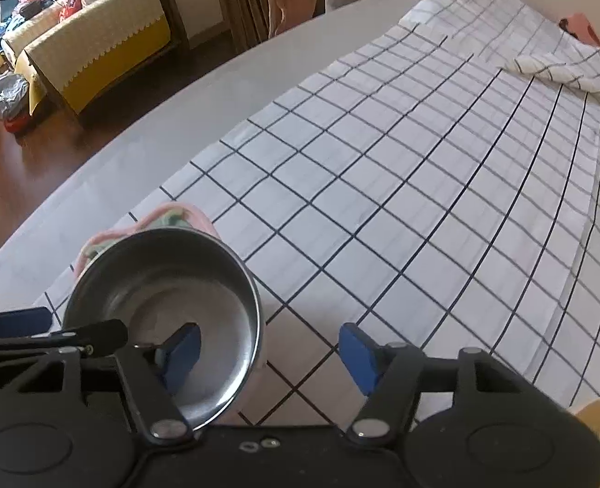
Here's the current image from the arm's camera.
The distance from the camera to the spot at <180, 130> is 0.36 m.
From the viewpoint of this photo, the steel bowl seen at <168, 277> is 0.19 m away.
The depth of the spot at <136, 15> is 1.33 m.
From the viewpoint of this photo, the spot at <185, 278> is 0.19 m away.
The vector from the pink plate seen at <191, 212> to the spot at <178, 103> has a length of 0.25 m.
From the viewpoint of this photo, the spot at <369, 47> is 0.43 m away.
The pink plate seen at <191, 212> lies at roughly 0.20 m from the camera.
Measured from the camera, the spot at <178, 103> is 0.38 m away.
